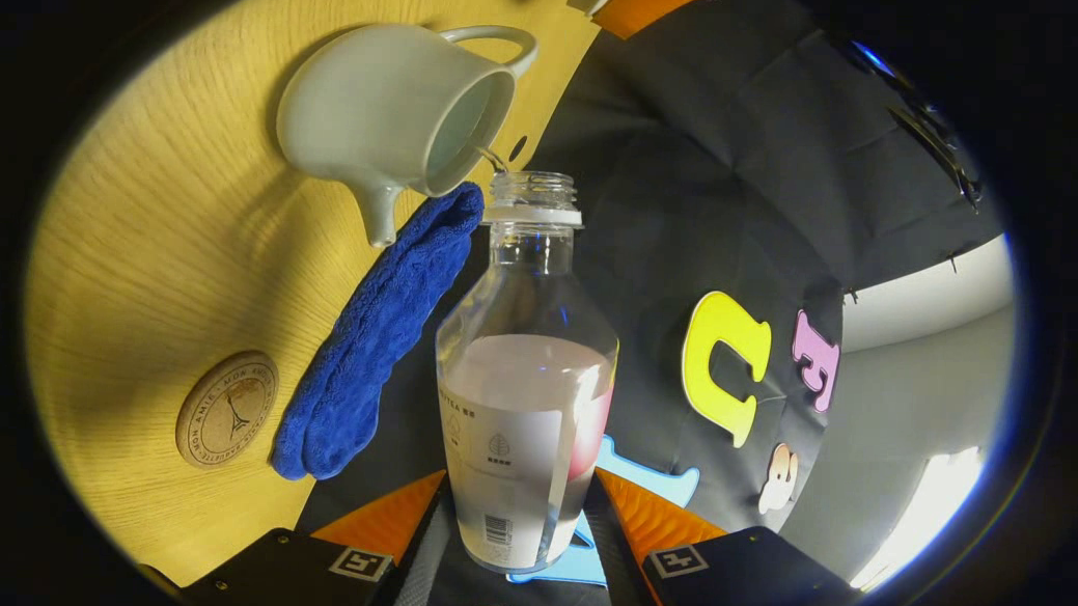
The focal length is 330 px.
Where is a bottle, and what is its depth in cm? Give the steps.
Location: (526, 337)
Edges: (437, 372), (614, 372)
Apparent size = 614 - 437 = 177 px
Physical size ≈ 4.9 cm
Depth = focal length × physical size / apparent size = 330 × 4.9 / 177 = 9.1 cm
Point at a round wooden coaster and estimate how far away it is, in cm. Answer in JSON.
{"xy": [240, 384], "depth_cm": 14.1}
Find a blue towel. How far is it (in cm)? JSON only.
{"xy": [328, 428], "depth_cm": 26.9}
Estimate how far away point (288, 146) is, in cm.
8.4
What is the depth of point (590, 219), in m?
0.597
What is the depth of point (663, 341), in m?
0.637
